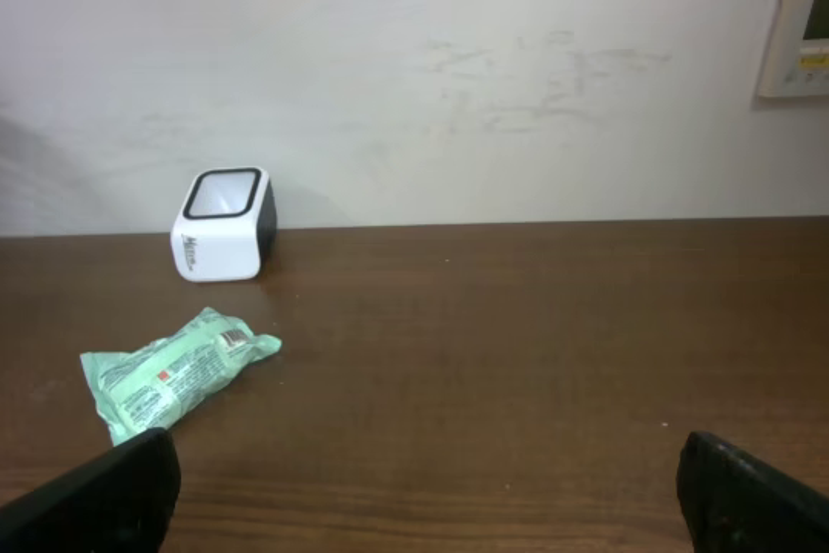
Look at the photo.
Distance between end-effector fingertips and the green packet @ x=178, y=369? Answer in millimetres. Return JSON.
Answer: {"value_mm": 275}
